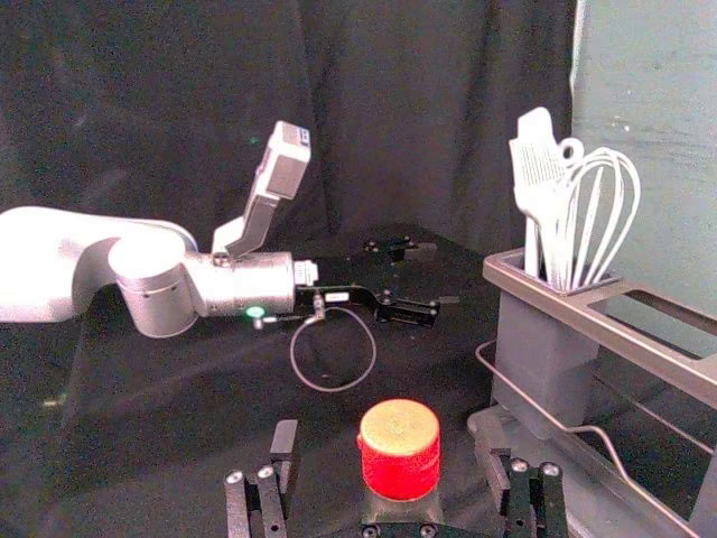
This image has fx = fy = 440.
> How far into the scene is the point at (626, 506), counting from the camera? Use a full sentence.
The point at (626, 506) has a depth from the camera of 29.6 centimeters.
> Estimate the distance from the camera to the point at (198, 17). Use a full sentence.
The photo places the point at (198, 17) at a depth of 65.0 centimeters.
> Need depth of the point at (415, 183) from the camera. Tell me briefly.
The point at (415, 183) is at a depth of 88.1 centimeters.
